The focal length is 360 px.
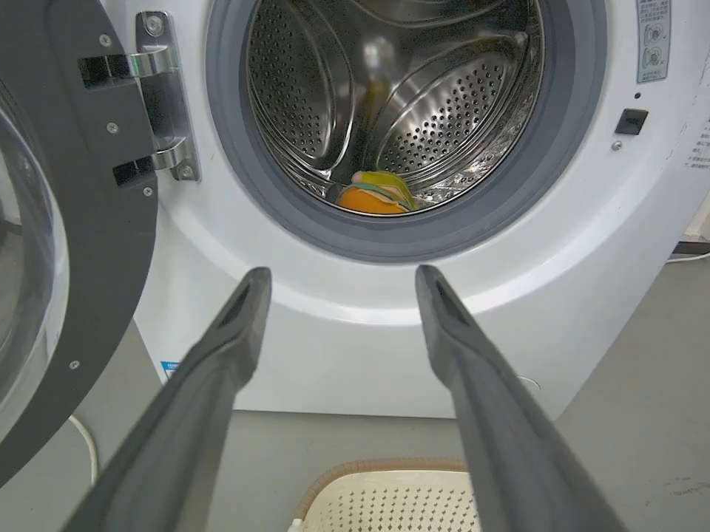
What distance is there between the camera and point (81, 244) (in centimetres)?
26.1

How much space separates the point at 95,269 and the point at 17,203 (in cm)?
7.2

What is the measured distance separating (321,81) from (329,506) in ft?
2.077

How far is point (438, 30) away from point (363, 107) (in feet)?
0.568

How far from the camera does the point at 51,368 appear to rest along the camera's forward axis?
26.8 cm

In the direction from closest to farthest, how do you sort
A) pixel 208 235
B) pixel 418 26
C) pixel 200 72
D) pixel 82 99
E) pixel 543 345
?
pixel 82 99 < pixel 200 72 < pixel 208 235 < pixel 543 345 < pixel 418 26

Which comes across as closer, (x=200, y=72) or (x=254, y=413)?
(x=200, y=72)

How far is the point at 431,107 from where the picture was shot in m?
0.646

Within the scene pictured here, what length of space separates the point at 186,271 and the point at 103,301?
108 millimetres

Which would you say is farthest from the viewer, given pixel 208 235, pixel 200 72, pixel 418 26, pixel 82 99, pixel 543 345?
pixel 418 26

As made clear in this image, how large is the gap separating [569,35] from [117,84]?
348 mm

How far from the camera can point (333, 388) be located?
1.710 feet

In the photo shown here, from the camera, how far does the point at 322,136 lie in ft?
2.259

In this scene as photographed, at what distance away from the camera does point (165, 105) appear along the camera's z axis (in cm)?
30.6

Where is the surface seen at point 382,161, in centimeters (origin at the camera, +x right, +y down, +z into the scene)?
(5.2, -20.8, 71.1)

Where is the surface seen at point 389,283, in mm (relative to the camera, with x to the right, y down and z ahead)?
(39, 21, 429)

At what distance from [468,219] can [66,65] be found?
36.1cm

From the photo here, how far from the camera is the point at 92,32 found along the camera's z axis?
0.727 ft

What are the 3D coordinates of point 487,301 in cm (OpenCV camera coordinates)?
(15.3, 4.2, 42.7)

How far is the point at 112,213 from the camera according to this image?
0.274 m

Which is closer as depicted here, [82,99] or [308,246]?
[82,99]

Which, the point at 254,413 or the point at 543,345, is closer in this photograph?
the point at 543,345

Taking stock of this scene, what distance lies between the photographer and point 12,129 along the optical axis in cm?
20.5
